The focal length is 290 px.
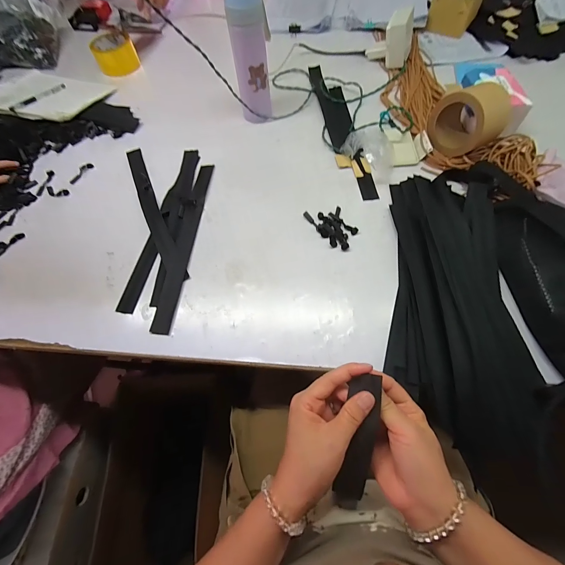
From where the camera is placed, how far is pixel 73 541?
615 millimetres

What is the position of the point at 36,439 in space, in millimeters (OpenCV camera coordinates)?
(-467, 299, 547)

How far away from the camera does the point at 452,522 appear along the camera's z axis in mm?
242

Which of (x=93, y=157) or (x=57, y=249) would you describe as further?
(x=93, y=157)

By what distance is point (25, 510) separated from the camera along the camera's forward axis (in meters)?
0.544

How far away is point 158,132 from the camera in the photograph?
63.0 cm

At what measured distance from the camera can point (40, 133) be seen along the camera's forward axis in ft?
2.062

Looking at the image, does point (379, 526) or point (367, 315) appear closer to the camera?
point (379, 526)

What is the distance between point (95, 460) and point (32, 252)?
503 millimetres

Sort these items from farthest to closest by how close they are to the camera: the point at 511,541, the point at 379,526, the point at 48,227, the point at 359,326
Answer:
the point at 48,227, the point at 359,326, the point at 379,526, the point at 511,541

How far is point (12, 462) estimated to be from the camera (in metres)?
0.505

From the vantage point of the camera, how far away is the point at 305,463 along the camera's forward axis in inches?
10.45

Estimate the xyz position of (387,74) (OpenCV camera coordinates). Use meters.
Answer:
(0.248, -0.493, 0.678)

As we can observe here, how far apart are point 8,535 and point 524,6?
160.1cm

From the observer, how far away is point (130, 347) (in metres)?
0.424

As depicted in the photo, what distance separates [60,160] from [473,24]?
3.489 feet

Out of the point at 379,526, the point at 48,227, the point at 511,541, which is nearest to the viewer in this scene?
the point at 511,541

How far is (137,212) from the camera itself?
532mm

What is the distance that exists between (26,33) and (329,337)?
1065mm

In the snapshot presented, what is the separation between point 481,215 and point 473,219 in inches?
0.57

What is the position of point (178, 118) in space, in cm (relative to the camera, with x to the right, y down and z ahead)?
(-23.5, -37.0, 64.9)

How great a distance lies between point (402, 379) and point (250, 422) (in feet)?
0.856
